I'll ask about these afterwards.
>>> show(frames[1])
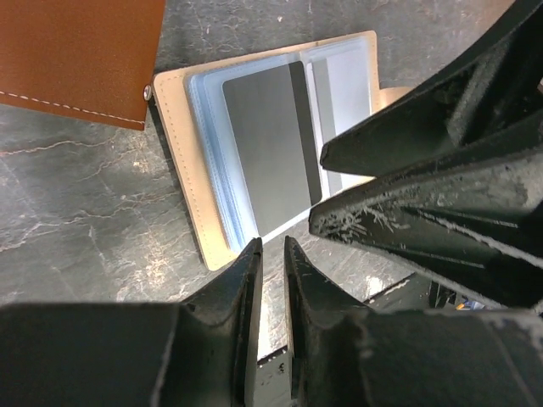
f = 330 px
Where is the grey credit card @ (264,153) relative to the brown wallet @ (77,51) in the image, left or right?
right
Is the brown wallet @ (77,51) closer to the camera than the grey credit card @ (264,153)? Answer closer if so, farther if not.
closer
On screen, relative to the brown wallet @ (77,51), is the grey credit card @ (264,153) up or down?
down
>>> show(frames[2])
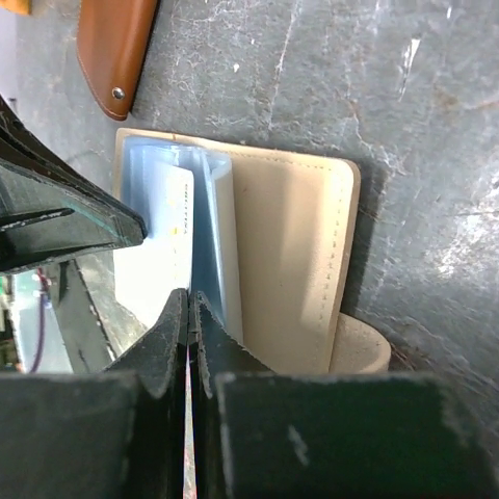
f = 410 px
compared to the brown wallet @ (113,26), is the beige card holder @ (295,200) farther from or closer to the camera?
closer
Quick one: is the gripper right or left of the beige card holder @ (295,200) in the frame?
left
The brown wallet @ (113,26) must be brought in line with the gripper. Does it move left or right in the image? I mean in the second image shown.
right
